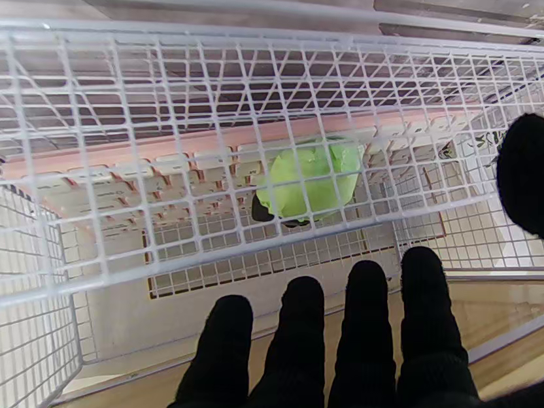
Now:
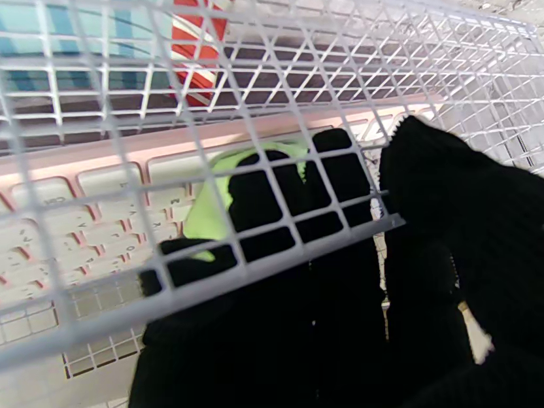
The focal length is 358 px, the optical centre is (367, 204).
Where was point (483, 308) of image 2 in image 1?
on the gripper
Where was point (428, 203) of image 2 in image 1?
on the gripper
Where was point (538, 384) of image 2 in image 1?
on the gripper
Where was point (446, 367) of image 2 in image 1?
on the gripper
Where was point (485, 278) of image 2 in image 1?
on the gripper
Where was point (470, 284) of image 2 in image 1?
on the gripper
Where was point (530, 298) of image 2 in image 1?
on the gripper
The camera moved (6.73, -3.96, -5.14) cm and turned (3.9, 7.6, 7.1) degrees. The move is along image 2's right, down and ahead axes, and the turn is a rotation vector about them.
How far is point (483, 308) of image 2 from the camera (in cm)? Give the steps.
In image 1: it moves with the camera, so can't triangulate
Estimated depth ≈ 5.7 cm
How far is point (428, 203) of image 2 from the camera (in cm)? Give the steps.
In image 1: it moves with the camera, so can't triangulate
Estimated depth ≈ 6.9 cm
